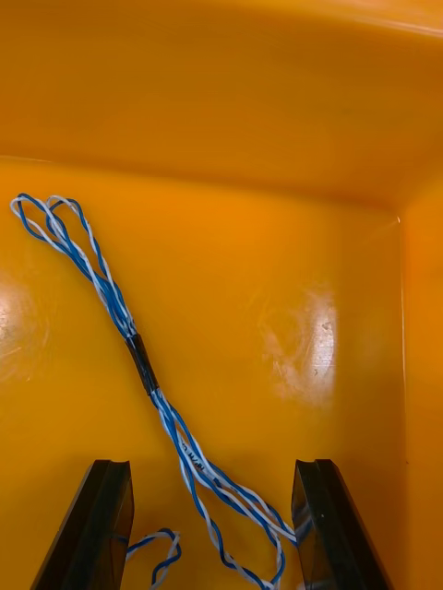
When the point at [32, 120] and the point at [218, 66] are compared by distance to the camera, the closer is the point at [218, 66].
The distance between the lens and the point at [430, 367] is 12 cm.
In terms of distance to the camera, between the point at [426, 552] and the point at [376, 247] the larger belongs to the point at [376, 247].
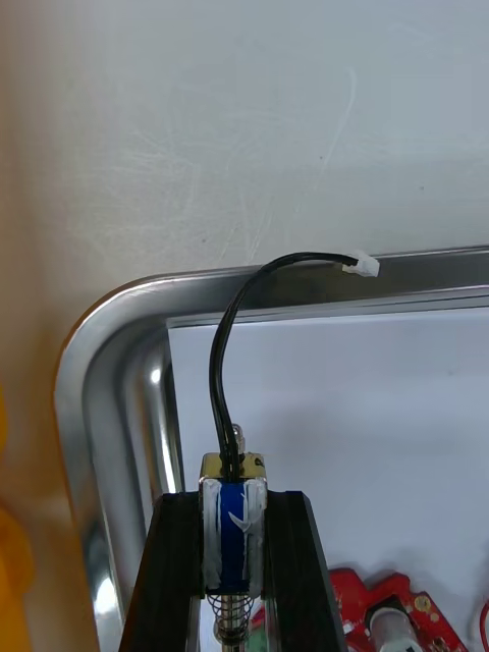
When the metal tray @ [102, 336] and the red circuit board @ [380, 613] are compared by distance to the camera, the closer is the metal tray.
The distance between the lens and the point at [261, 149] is 14 cm.
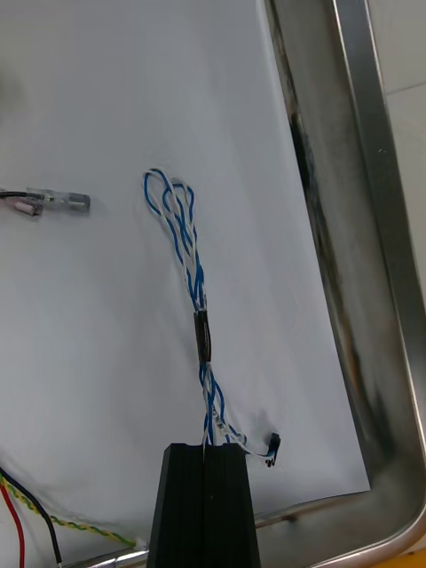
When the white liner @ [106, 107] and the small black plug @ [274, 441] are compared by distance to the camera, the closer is the white liner.
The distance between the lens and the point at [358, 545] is 15 cm.
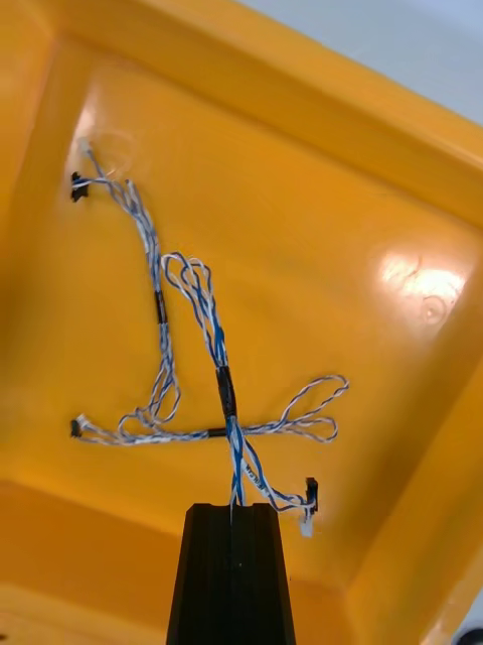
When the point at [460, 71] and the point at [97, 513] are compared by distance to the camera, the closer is the point at [460, 71].
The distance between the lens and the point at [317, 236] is 23 cm.
